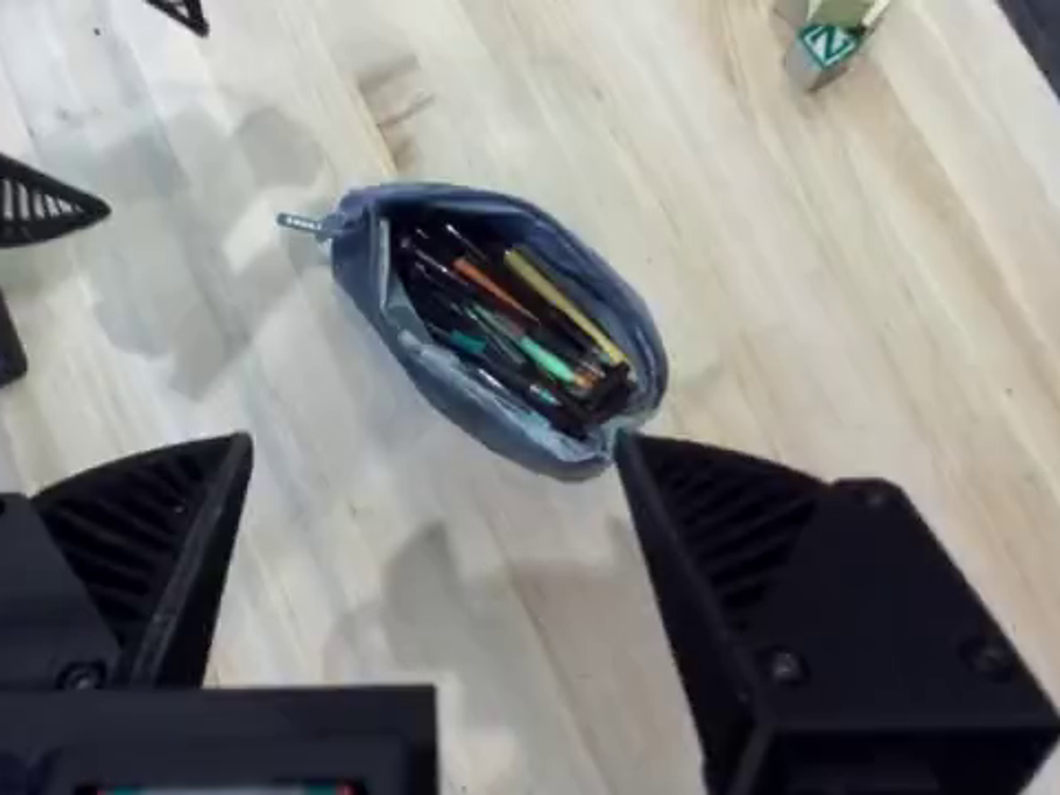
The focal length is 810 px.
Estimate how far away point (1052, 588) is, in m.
0.480
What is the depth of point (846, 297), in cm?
51.5
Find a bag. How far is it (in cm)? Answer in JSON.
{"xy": [515, 431], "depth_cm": 44.8}
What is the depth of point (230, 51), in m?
0.577
